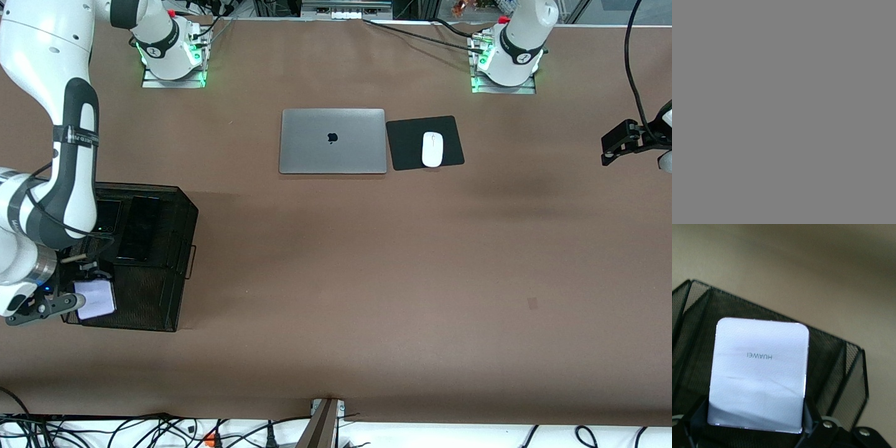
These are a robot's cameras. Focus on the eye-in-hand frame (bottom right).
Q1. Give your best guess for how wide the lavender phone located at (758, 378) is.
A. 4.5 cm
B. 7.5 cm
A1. B. 7.5 cm

